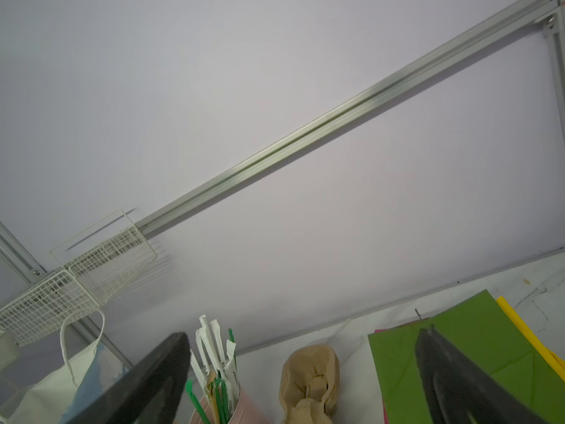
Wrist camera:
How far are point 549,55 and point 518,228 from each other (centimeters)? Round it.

27 cm

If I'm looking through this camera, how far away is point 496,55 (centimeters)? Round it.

34 cm

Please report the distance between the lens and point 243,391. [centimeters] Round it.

40 cm

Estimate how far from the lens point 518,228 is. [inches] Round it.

17 in

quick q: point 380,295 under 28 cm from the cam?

no

